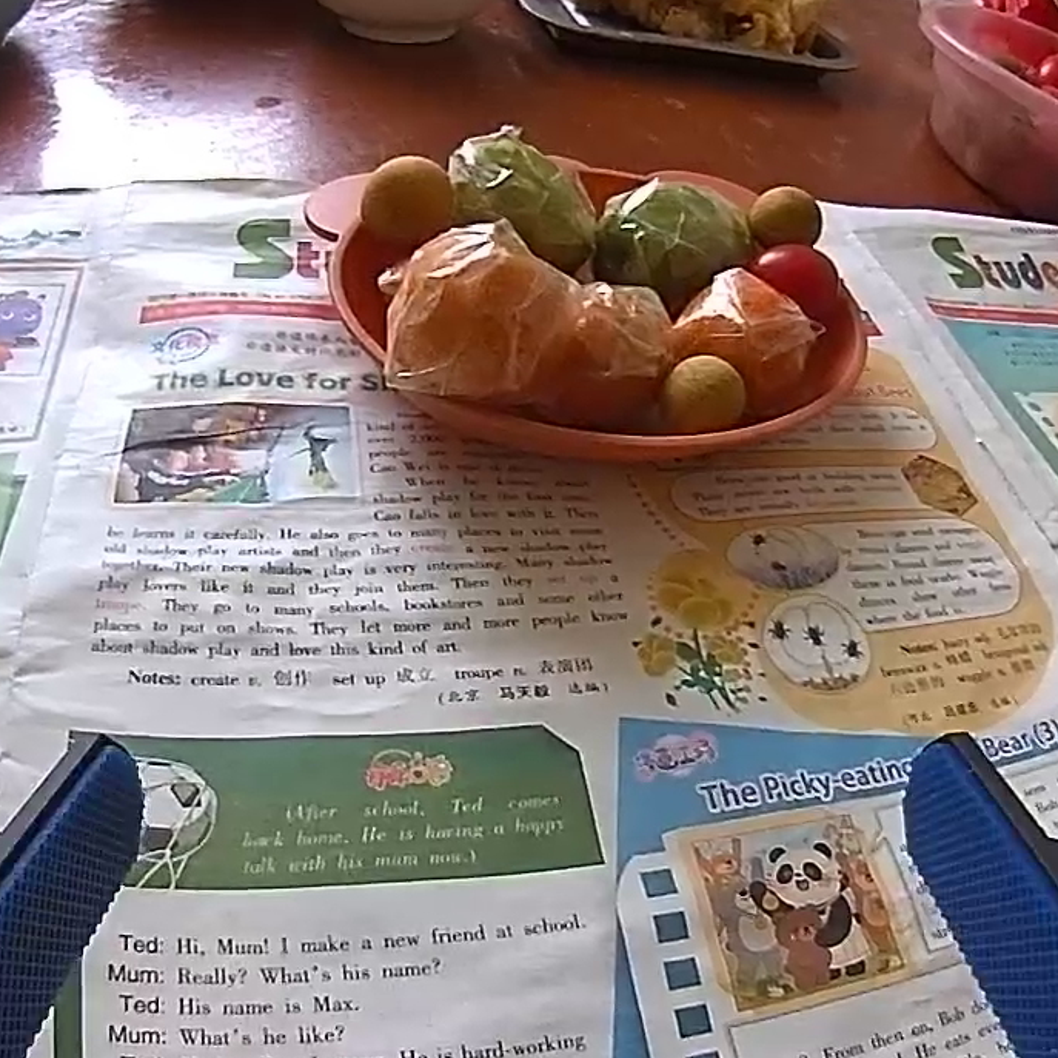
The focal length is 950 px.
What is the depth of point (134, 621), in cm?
19.4
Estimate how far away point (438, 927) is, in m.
0.159
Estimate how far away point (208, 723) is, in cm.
18.1
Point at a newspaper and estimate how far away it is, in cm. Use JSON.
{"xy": [522, 1046], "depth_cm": 14.5}
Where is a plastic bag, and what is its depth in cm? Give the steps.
Location: (746, 324)
Edge pixels: (695, 300), (802, 381)
Span in pixels = sqrt((802 - 695)^2 + (381 - 300)^2) = 134 px
Actual span: about 3.6 cm
Depth = focal length * actual span / span in pixels = 950 * 3.6 / 134 = 25.5 cm
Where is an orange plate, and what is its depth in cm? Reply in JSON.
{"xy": [840, 351], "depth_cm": 26.5}
